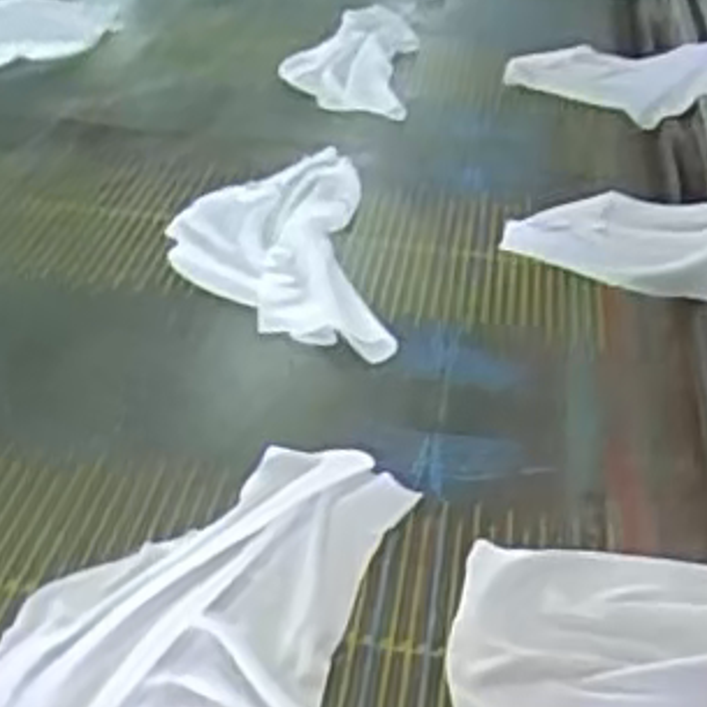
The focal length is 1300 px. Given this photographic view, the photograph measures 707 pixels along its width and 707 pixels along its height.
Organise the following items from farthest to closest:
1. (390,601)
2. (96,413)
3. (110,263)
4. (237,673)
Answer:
1. (110,263)
2. (96,413)
3. (390,601)
4. (237,673)

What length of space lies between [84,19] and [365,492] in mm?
892

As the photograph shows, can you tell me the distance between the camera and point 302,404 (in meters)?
0.939

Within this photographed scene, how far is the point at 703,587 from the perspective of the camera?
730 mm

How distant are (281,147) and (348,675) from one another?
27.32 inches

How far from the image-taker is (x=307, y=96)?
1.387m

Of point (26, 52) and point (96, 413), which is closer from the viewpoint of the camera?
point (96, 413)

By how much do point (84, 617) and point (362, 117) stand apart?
0.822 metres

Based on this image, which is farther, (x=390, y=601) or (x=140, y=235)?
(x=140, y=235)

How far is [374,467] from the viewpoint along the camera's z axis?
80.5 cm

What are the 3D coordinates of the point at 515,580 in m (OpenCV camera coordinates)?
(0.091, 0.128, 0.727)

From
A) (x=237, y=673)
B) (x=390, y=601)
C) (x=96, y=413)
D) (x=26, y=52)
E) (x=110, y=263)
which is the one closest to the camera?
(x=237, y=673)

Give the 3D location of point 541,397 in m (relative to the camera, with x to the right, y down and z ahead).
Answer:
(0.136, 0.032, 0.947)

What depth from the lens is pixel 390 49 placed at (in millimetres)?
1525

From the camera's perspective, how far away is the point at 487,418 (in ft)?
3.086

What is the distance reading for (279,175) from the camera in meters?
1.182

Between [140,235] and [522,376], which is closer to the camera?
[522,376]

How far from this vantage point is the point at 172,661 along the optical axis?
0.647 m

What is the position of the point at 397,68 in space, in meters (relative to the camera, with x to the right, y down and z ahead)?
(0.049, -0.319, 1.480)

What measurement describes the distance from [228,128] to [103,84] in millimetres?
136

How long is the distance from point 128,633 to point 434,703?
0.161 meters

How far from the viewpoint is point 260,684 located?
2.094ft

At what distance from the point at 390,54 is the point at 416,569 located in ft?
2.941
